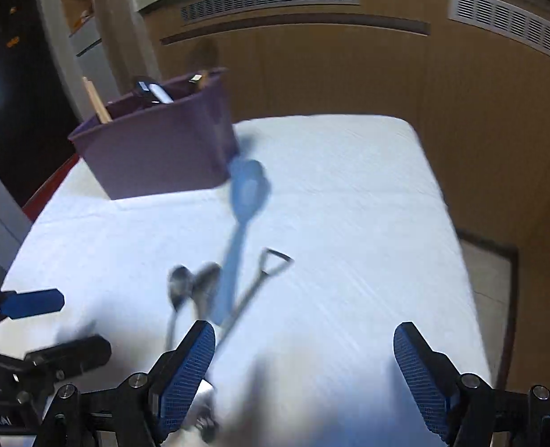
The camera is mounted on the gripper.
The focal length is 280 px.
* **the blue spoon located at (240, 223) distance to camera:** 24.2 cm
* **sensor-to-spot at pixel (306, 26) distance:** 54.8 cm
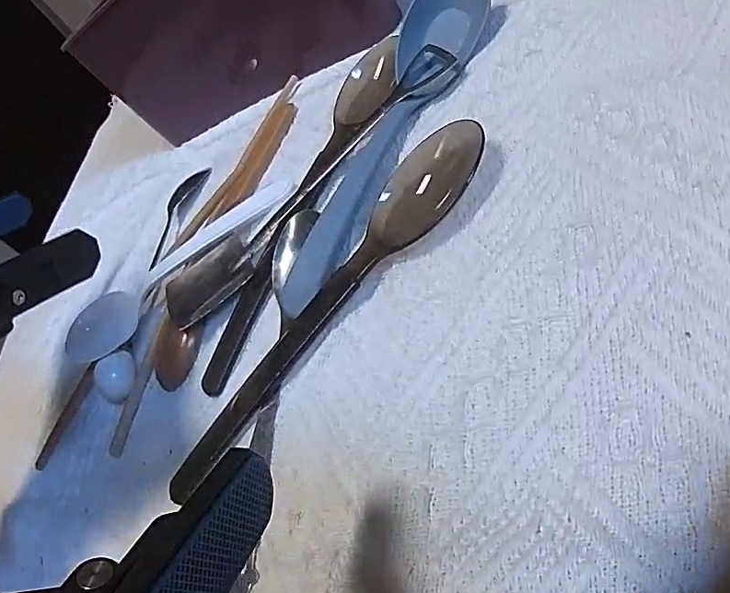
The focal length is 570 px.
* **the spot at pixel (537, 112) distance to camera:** 18.0 cm
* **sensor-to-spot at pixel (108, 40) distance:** 27.9 cm
